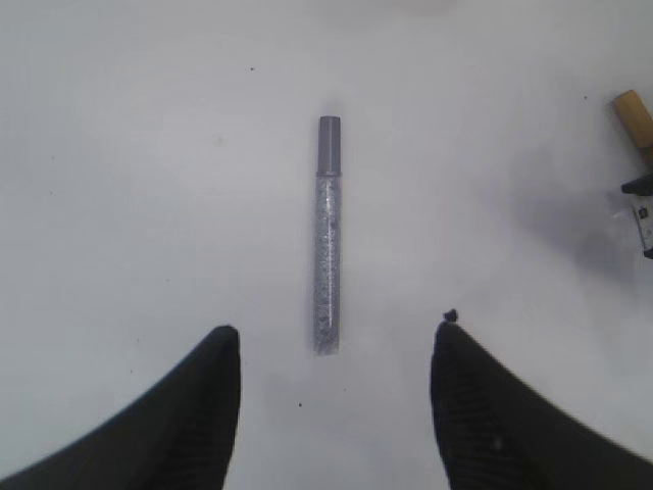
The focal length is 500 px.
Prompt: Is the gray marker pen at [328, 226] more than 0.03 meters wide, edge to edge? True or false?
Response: False.

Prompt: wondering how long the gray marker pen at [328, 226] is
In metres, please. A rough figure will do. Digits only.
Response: 0.13

